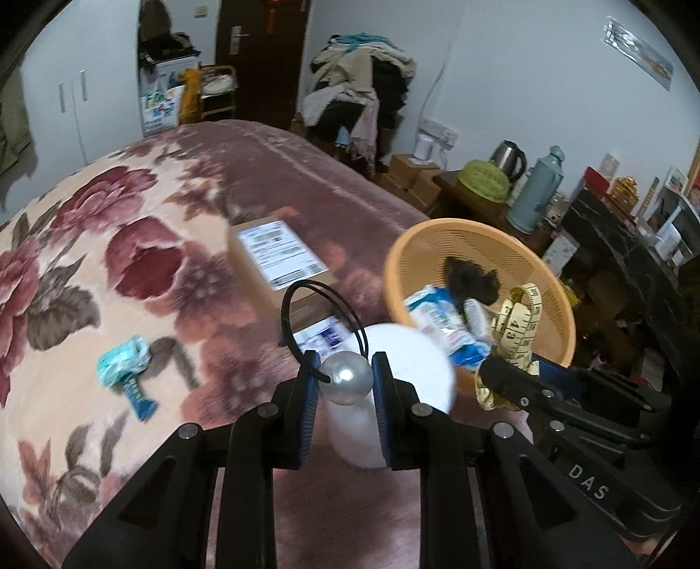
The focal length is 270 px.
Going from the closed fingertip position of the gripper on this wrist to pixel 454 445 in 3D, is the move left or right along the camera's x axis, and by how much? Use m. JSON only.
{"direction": "right", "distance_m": 0.029}

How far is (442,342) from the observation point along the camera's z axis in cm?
30.1

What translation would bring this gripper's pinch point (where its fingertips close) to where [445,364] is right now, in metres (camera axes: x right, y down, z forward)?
(0.074, 0.021, 0.064)

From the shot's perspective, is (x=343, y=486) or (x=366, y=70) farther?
(x=366, y=70)

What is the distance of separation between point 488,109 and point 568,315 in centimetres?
133.4

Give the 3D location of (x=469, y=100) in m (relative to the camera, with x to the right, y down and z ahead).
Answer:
(0.658, -1.049, 1.097)

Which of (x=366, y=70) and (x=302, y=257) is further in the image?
(x=366, y=70)

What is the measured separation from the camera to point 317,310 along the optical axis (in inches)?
13.37

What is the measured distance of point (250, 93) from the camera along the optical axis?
166.3 cm

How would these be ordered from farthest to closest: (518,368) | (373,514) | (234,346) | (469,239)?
(469,239)
(234,346)
(373,514)
(518,368)

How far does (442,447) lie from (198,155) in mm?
813

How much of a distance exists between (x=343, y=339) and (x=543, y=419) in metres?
0.268

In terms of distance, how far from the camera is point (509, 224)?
0.885m

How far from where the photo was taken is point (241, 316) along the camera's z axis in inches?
13.96

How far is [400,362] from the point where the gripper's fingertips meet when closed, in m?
0.074

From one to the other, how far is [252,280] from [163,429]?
22.2 centimetres

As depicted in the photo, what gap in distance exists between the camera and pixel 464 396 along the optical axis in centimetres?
30.9

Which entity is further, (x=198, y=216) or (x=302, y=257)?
(x=198, y=216)

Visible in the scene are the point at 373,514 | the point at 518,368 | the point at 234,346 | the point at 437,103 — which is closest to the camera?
the point at 518,368

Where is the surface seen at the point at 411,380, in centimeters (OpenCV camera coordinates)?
(4.4, 6.3, 18.2)

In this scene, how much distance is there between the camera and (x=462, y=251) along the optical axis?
398 millimetres

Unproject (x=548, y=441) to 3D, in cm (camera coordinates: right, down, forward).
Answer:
(7.4, 5.5, 6.8)

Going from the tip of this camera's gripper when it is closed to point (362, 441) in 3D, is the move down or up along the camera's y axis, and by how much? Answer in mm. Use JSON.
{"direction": "down", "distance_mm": 76}

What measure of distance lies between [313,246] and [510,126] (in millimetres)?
1300

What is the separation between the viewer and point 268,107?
186.8 cm

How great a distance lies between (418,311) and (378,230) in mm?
215

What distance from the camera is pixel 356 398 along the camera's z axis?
0.112m
